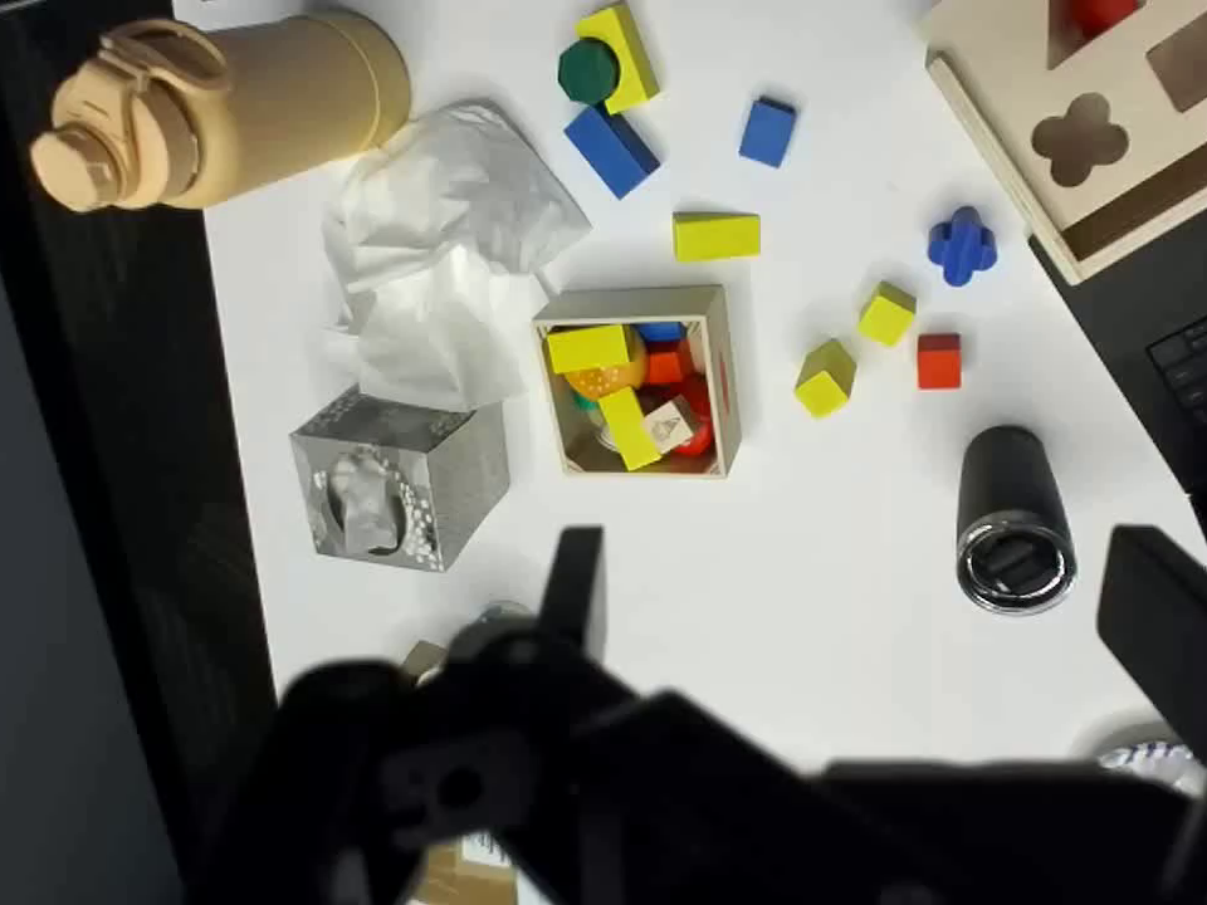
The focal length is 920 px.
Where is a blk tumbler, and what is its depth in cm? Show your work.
Pixel: (1012, 484)
Edges: (957, 519), (1066, 519)
Apparent size = 1066 - 957 = 109 px
True size ≈ 6.4 cm
Depth = focal length · true size / apparent size = 920 · 6.4 / 109 = 54.0 cm
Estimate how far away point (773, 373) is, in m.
0.711
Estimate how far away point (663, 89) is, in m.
0.628
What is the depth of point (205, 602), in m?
2.143
